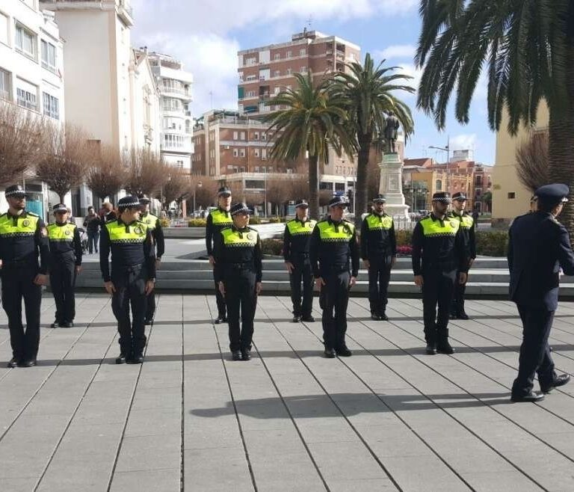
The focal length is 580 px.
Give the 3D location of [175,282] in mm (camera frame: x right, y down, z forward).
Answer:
(-2422, 786, 12617)

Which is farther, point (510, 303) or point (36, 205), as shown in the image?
point (36, 205)

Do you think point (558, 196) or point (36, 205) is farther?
point (36, 205)

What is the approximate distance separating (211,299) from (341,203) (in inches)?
208

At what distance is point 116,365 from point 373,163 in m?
65.5

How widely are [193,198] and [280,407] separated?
73989 millimetres

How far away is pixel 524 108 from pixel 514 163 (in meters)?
34.8

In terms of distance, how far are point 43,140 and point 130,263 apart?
22926mm

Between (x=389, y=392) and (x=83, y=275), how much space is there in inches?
365

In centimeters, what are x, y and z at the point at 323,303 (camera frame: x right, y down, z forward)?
(45, 71, 718)

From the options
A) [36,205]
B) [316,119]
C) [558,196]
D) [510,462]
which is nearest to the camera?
[510,462]

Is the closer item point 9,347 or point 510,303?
point 9,347

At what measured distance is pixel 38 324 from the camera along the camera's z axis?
6719 millimetres

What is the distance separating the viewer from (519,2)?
1247 cm

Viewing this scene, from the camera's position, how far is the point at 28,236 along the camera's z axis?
268 inches

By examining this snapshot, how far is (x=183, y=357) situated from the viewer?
282 inches

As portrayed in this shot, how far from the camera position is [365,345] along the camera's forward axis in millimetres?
7738

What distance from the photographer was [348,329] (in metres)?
8.82

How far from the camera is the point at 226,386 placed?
595 cm

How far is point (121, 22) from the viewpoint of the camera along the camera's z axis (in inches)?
2096

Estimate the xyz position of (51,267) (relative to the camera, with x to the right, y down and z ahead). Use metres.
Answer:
(-3.70, 0.34, 9.16)

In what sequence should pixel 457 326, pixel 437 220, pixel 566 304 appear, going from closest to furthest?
pixel 437 220 < pixel 457 326 < pixel 566 304

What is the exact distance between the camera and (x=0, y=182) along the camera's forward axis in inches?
922
